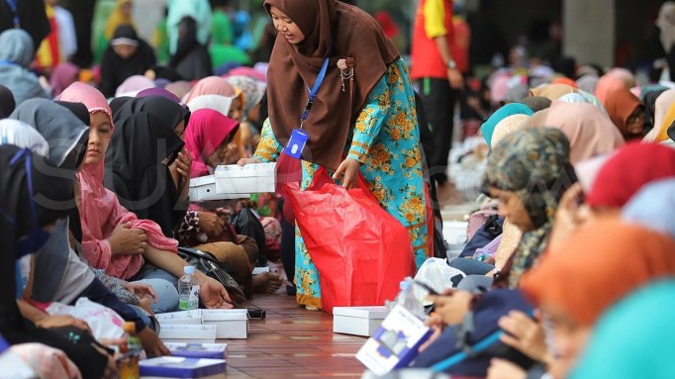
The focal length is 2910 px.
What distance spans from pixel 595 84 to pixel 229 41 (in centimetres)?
1471

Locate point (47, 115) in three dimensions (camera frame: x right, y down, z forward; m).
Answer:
(-1.06, -0.27, 10.60)

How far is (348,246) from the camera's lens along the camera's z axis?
1356 centimetres

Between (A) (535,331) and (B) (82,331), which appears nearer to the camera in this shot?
(A) (535,331)

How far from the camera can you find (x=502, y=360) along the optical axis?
24.8 feet

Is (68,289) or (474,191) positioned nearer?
(68,289)

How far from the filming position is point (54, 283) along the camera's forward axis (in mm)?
9937

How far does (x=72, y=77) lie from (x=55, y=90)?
5.67ft

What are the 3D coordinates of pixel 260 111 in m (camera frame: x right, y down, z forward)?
(-0.48, -0.49, 18.37)

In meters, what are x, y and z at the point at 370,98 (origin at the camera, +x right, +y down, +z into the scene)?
(0.16, -0.44, 14.08)

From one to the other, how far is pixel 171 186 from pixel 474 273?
7.86 ft

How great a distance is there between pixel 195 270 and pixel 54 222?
4120 mm

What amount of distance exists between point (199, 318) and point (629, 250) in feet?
23.3

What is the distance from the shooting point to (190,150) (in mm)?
15985

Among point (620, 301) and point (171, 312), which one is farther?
point (171, 312)

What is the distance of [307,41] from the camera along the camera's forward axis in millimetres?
13952

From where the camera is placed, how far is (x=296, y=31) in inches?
540

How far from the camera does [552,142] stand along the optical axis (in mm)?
8444

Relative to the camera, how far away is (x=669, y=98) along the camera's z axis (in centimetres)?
1669

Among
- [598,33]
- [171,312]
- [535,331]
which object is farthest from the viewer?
[598,33]

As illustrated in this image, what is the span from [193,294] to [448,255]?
3.86m

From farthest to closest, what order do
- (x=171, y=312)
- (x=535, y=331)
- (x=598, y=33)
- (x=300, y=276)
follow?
(x=598, y=33) → (x=300, y=276) → (x=171, y=312) → (x=535, y=331)

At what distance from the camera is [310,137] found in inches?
552
